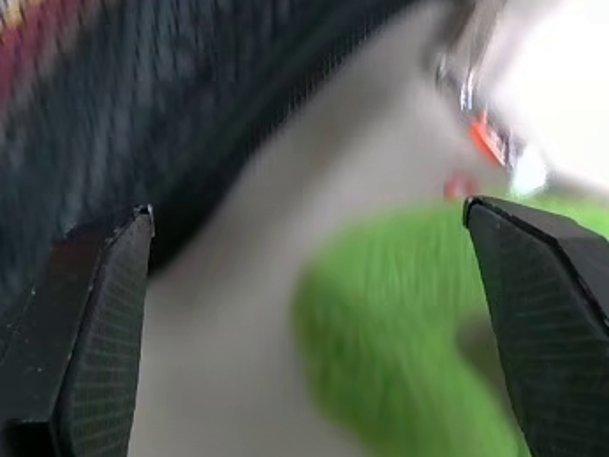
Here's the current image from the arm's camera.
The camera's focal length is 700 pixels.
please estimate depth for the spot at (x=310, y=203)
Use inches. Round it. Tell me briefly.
From where the picture was taken, the spot at (x=310, y=203) is about 6 inches away.
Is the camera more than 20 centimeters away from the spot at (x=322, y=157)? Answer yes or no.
No
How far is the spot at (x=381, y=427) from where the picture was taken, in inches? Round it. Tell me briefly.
The depth of the spot at (x=381, y=427) is 5 inches.
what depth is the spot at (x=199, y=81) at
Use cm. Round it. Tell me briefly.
The spot at (x=199, y=81) lies at roughly 13 centimeters from the camera.
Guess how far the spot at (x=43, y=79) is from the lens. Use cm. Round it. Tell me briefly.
Seen from the camera, the spot at (x=43, y=79) lies at a depth of 13 centimeters.
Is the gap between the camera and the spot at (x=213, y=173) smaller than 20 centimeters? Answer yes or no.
Yes
